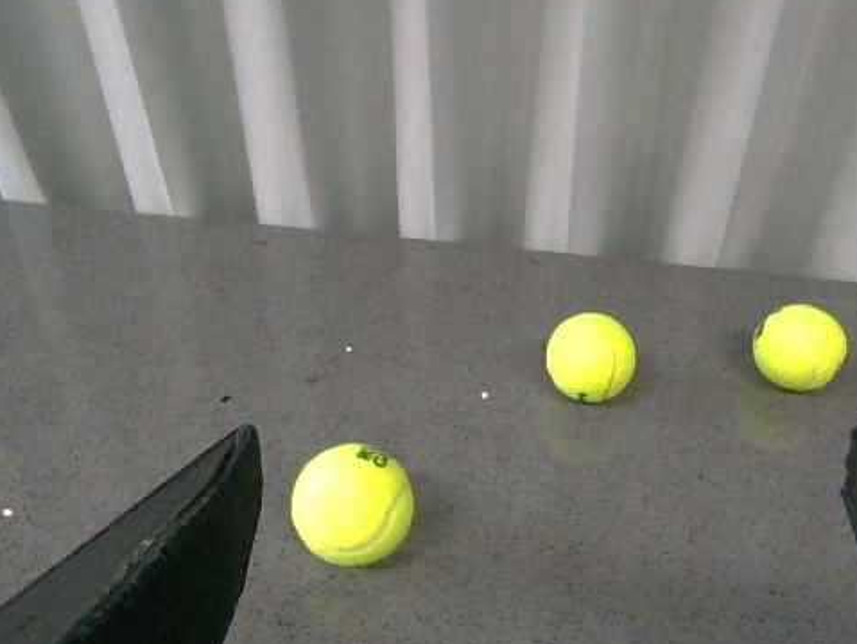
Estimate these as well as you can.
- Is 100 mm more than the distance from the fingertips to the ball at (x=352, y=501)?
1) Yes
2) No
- 2) No
